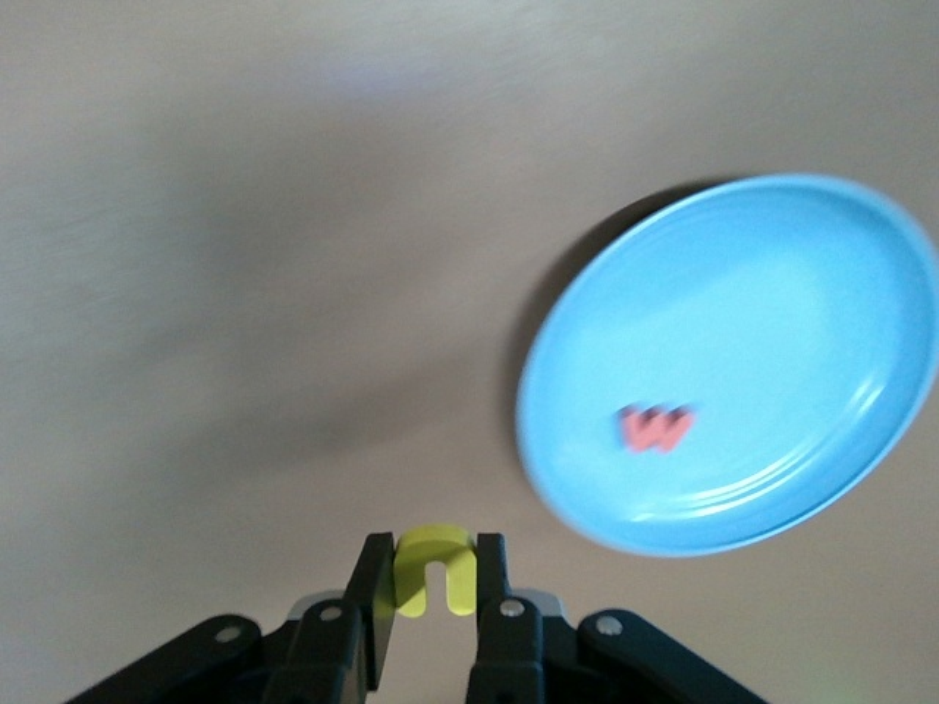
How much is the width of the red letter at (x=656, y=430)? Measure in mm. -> Approximately 22 mm
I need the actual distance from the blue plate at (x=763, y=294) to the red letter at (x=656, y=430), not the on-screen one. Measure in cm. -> Approximately 8.1 cm
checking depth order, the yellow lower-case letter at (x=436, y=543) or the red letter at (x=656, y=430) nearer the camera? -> The yellow lower-case letter
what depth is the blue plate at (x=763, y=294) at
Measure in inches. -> Approximately 10.2 in
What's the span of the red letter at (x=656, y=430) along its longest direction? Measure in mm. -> Approximately 35 mm
